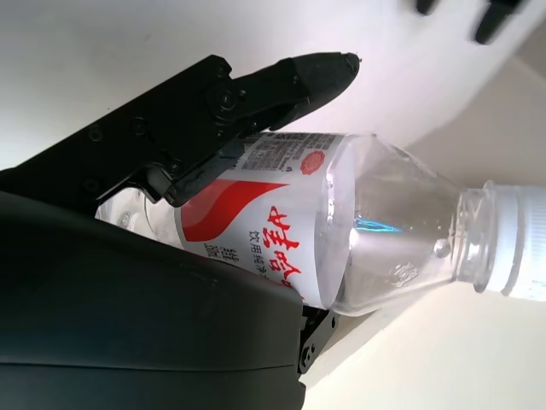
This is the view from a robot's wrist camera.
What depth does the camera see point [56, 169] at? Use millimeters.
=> 65 mm
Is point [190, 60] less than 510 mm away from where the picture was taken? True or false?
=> true
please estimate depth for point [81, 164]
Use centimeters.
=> 6.6 cm
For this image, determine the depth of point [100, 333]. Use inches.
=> 2.1 in
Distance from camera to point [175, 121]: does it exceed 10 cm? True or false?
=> false
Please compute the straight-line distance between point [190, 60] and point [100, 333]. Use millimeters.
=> 211 mm
